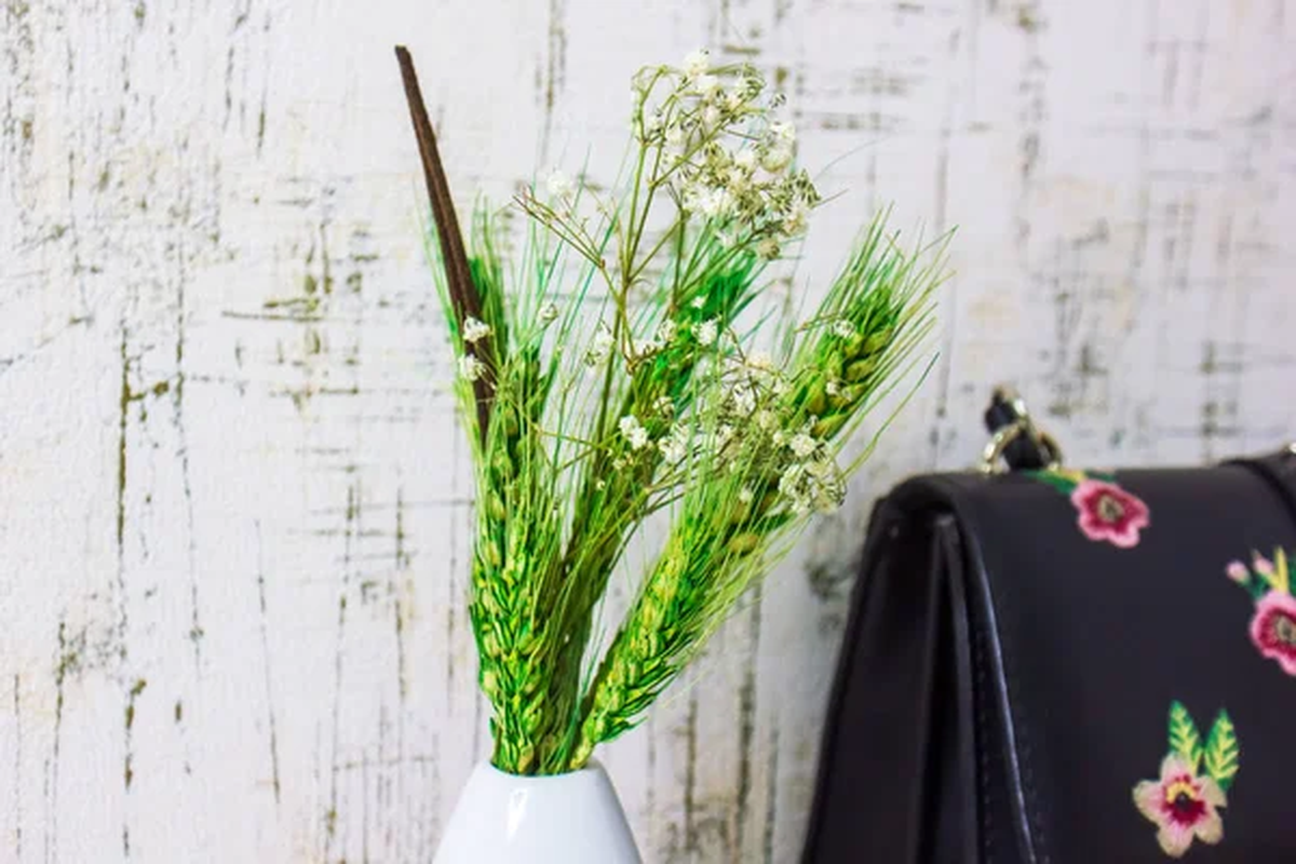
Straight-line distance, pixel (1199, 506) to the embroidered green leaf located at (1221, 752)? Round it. Around 9 cm.
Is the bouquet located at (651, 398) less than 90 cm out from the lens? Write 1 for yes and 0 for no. 1
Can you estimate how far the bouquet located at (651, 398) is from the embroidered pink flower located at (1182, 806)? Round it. It's about 23 cm.
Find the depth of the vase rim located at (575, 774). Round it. The depth is 63 cm.
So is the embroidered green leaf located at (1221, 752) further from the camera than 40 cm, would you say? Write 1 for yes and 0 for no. 1
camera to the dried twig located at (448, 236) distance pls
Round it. Maybe 64 cm.
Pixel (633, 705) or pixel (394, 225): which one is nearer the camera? It's pixel (633, 705).
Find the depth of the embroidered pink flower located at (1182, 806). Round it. Maybe 71 cm.
